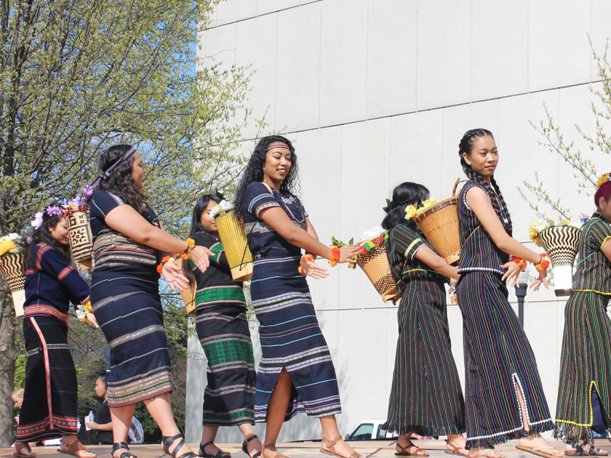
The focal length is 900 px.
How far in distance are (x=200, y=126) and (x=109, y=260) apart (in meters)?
8.61

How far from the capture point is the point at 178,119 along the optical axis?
14.2 metres

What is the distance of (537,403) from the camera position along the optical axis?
5.63 m

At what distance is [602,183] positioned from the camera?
711 cm

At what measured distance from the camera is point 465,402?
594 cm

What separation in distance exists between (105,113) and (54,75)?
886 mm

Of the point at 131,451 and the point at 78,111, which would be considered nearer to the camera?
the point at 131,451

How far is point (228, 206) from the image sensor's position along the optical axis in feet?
20.7

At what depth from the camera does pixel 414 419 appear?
631 centimetres

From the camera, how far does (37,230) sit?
7026 millimetres

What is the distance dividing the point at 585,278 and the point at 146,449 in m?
3.75

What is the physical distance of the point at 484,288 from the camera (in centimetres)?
587

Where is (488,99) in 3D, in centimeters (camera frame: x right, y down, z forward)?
(368, -260, 1815)

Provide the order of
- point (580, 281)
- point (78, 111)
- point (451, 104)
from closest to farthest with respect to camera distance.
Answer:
1. point (580, 281)
2. point (78, 111)
3. point (451, 104)

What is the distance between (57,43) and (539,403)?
9.42 meters

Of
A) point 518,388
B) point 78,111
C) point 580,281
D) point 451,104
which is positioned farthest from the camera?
point 451,104

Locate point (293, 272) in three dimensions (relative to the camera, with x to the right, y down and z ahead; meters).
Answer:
(-0.08, 0.28, 5.77)

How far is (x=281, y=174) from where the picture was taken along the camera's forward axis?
6000 mm

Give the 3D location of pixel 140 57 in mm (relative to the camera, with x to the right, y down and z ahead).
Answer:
(-2524, -2624, 13752)

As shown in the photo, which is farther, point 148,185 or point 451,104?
point 451,104

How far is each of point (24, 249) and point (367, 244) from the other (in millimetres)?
2685

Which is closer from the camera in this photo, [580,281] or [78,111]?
[580,281]

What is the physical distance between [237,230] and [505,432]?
217 centimetres
